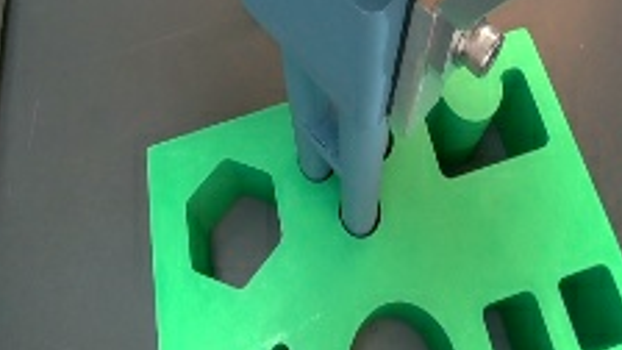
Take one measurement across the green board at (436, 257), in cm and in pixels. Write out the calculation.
Physical size: about 23.2 cm
Edges: (157, 276), (617, 246)
Size in the image = sqrt((617 - 157)^2 + (276 - 246)^2) = 461 px
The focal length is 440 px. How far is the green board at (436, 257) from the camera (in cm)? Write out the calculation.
Distance from the camera = focal length * physical size / size in the image = 440 * 23.2 / 461 = 22.1 cm
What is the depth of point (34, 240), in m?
0.286
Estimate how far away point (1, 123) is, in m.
0.317
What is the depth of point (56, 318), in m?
0.269
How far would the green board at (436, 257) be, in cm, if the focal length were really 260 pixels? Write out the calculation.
Distance from the camera = focal length * physical size / size in the image = 260 * 23.2 / 461 = 13.1 cm
